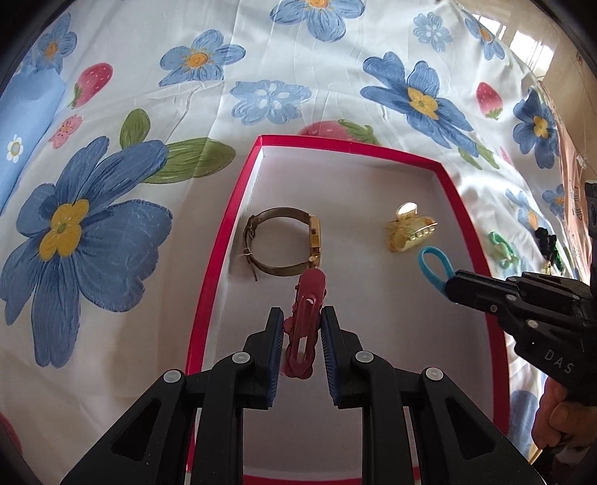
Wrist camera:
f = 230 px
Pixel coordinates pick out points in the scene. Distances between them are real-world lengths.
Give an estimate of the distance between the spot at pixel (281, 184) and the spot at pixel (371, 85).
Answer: 0.306 metres
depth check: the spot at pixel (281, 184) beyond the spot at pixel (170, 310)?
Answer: Yes
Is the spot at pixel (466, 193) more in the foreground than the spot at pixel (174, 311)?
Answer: No
